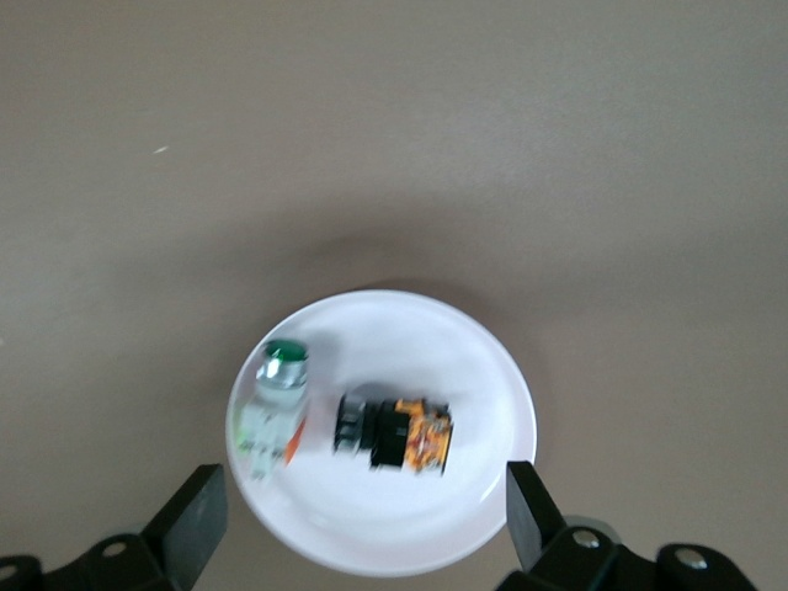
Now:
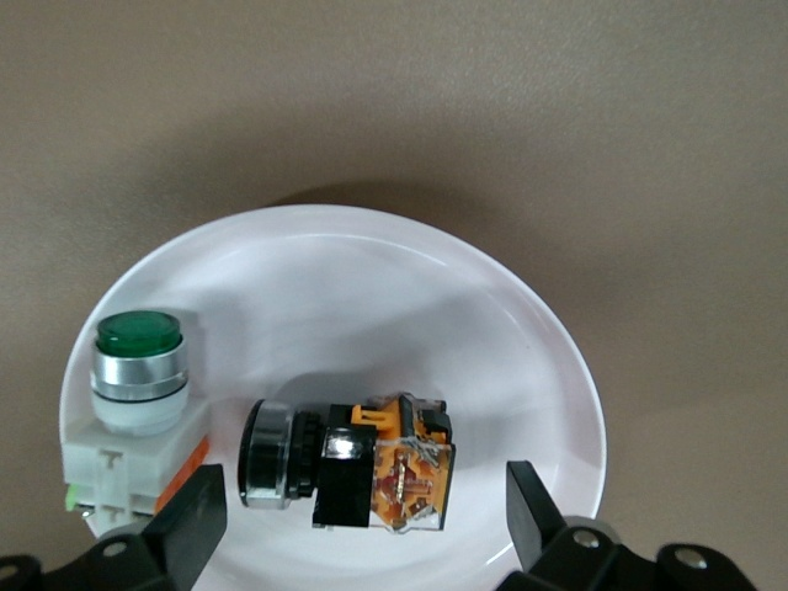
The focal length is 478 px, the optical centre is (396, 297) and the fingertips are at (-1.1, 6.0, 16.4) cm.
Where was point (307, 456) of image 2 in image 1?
[372, 425]
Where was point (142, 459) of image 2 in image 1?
[284, 419]
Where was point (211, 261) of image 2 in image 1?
[324, 315]
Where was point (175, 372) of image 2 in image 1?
[302, 374]
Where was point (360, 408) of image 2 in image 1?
[401, 401]
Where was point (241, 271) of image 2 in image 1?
[339, 321]
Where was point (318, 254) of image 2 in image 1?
[384, 315]
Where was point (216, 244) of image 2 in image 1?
[328, 307]
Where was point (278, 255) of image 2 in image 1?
[361, 314]
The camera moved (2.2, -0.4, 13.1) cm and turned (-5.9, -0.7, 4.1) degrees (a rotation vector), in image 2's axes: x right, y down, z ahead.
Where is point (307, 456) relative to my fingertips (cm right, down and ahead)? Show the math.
Same point in image 1: (372, 425)
Lens distortion: small
With the camera's turn undone = (372, 425) rotated by (5.9, 0.7, -4.1) degrees = (386, 375)
Shift in y = 375 − 456 = -81 px
Pixels from centre = 375 − 297 = 78 px
Depth = (focal length × move down − pixels from centre × move ahead) ÷ shift = (478 × (-0.4) − 78 × 13.1) ÷ (-81) = (-191.2 − 1021.8) ÷ (-81) = -1213 ÷ (-81) = 15.0 cm
Right of the camera = (x − centre x) × depth ÷ focal length = (307 − 396) × 15.0 ÷ 478 = -2.8 cm
Down from the camera = (y − centre y) × depth ÷ focal length = (456 − 297) × 15.0 ÷ 478 = 5.0 cm
Offset = (right, down, depth) − fingertips = (-2.8, 5.0, 15.0) − (-1.1, 6.0, 16.4) = (-1.7, -1.0, -1.4) cm
Between the fingers? maybe
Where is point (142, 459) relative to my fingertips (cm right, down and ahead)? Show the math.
Same point in image 1: (284, 419)
Lens distortion: small
With the camera's turn undone = (284, 419) rotated by (5.9, 0.7, -4.1) degrees = (300, 375)
Shift in x = 300 − 142 = 158 px
Pixels from centre = 300 − 396 = -96 px
Depth = (focal length × move right − pixels from centre × move ahead) ÷ shift = (478 × 2.2 − (-96) × 13.1) ÷ 158 = (1051.6 − (-1257.6)) ÷ 158 = 2309.2 ÷ 158 = 14.6 cm
Right of the camera ≈ -7.9 cm
Down from the camera ≈ 5.0 cm
Offset = (right, down, depth) − fingertips = (-7.9, 5.0, 14.6) − (-1.1, 6.0, 16.4) = (-6.8, -1.0, -1.8) cm
Between the fingers? no
